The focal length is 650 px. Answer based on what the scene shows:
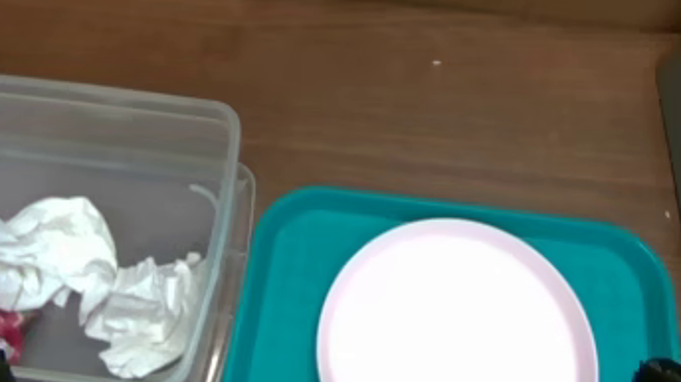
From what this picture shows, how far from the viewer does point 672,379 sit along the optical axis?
0.09 meters

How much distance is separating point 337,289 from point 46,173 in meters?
0.25

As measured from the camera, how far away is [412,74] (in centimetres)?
56.1

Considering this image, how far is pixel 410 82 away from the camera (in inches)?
21.98

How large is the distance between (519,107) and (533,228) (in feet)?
0.38

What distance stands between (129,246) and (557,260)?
1.052ft

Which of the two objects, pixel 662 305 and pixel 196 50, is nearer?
pixel 662 305

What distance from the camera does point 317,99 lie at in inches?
21.58

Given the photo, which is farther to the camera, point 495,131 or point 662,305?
point 495,131

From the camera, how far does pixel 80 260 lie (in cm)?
44.1

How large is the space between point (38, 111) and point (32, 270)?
11.1cm

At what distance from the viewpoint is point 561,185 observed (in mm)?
520

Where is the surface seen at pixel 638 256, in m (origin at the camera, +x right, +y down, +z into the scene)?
(0.219, 0.048, 0.480)

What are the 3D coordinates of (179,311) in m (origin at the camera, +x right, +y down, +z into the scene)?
(-0.106, 0.079, 0.425)

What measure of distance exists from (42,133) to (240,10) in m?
0.21

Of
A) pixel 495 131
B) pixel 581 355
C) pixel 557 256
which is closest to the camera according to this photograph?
pixel 581 355

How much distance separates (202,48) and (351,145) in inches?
6.46

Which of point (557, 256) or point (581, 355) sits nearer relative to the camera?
point (581, 355)

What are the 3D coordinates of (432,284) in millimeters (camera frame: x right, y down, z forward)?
(66, 67, 471)

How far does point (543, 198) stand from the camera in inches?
20.23

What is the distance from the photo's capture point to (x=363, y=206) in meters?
0.49

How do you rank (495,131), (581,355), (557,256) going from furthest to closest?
(495,131) → (557,256) → (581,355)

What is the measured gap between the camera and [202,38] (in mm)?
573
